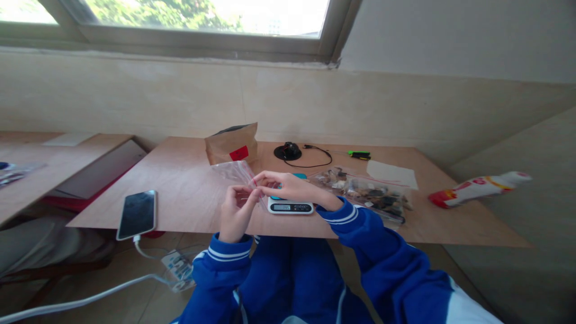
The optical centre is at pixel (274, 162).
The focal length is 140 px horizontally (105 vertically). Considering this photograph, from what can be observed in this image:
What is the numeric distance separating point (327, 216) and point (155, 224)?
0.43m

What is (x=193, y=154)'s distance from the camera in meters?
0.62

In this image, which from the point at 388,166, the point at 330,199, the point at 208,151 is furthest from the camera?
the point at 388,166

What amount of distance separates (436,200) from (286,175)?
21.36 inches

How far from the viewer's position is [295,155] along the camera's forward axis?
62.0 centimetres

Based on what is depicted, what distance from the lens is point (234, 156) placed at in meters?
0.46

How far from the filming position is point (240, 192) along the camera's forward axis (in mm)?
296

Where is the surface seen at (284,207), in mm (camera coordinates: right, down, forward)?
(29, 176, 426)

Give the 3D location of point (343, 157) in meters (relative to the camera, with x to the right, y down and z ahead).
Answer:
(0.303, -0.031, 0.631)

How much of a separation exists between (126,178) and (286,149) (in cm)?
59.8

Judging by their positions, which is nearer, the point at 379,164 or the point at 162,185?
the point at 162,185

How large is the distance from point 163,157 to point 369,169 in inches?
33.15

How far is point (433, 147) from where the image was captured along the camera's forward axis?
2.346ft

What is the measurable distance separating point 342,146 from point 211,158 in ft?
1.93

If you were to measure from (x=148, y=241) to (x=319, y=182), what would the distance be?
3.514 ft

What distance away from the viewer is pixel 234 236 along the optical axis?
237 millimetres

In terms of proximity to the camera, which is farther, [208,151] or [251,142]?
[251,142]

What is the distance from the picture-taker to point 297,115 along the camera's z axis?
57.6 cm

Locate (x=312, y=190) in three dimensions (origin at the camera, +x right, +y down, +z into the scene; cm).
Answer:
(6.3, 6.1, 24.1)

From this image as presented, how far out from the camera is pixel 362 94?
0.51 metres

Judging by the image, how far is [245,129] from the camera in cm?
41.7

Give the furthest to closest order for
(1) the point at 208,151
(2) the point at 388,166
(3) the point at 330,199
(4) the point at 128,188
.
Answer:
(2) the point at 388,166 > (4) the point at 128,188 > (1) the point at 208,151 > (3) the point at 330,199
